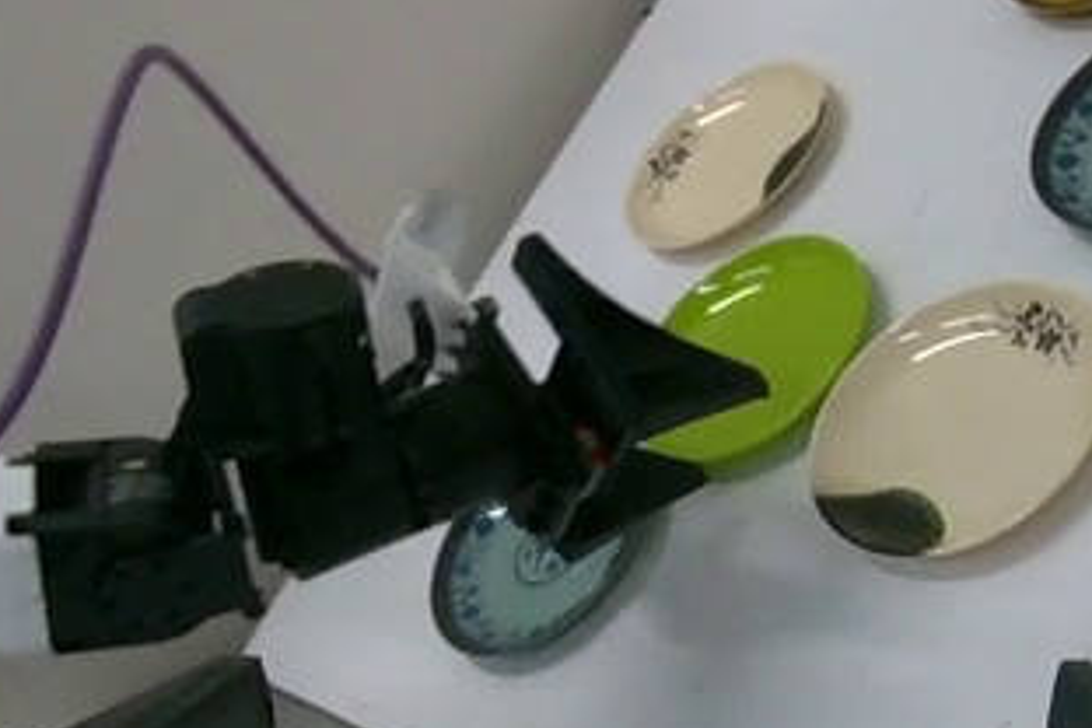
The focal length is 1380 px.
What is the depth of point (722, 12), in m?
1.000
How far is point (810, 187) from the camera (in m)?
0.814
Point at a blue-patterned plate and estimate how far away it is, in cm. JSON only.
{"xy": [509, 593], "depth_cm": 76.9}
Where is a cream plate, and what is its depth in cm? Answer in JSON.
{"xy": [733, 155], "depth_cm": 87.6}
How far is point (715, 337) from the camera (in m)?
0.775
